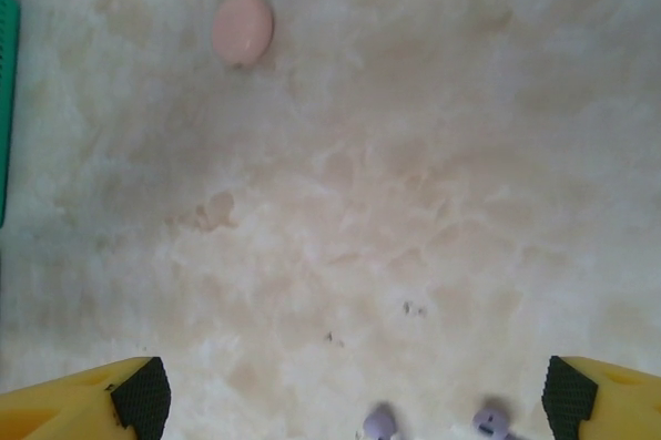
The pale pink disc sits twenty-six centimetres from the gripper's fingertips.
